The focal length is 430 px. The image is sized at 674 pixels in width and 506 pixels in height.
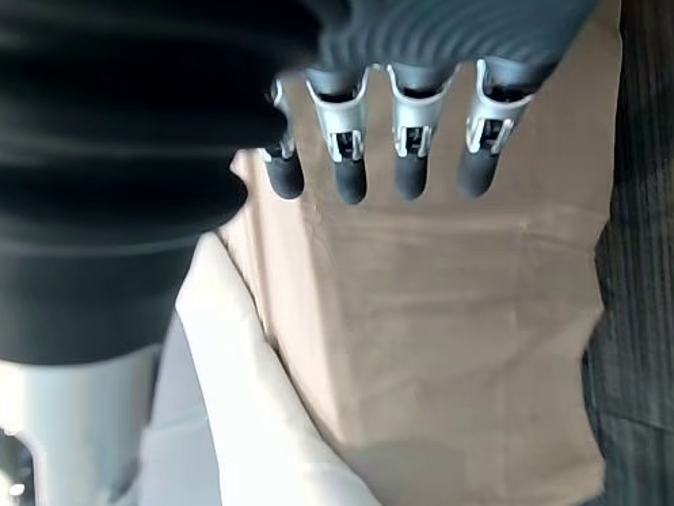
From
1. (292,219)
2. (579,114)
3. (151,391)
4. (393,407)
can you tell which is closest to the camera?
(151,391)

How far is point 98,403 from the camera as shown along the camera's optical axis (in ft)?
0.245

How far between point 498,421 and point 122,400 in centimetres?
46.0

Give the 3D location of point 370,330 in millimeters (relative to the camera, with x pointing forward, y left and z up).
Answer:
(398, -32, -73)

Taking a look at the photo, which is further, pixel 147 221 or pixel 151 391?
pixel 151 391

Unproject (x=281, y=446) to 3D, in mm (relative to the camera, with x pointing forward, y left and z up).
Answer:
(422, 55, -193)

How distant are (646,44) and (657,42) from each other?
13mm

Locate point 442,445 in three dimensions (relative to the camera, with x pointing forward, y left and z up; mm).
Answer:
(433, -109, -198)

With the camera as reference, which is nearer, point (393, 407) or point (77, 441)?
point (77, 441)

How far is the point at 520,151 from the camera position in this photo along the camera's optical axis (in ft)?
1.409

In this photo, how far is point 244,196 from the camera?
77 millimetres

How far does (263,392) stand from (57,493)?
0.400 meters

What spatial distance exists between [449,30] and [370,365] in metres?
0.358

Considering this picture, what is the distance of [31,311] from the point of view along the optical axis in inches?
2.51

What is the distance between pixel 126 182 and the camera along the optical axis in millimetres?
61

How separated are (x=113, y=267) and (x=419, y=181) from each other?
0.135 meters

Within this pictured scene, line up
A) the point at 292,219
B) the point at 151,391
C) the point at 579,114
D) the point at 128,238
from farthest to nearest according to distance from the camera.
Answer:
the point at 579,114, the point at 292,219, the point at 151,391, the point at 128,238

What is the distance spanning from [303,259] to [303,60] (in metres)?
0.306

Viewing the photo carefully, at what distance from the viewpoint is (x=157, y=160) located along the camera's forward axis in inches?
2.45

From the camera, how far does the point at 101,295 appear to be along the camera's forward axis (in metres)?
0.066

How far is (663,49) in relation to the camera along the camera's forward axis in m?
0.543

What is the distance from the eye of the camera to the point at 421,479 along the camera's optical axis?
1.395 feet

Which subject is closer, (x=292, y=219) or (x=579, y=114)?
(x=292, y=219)
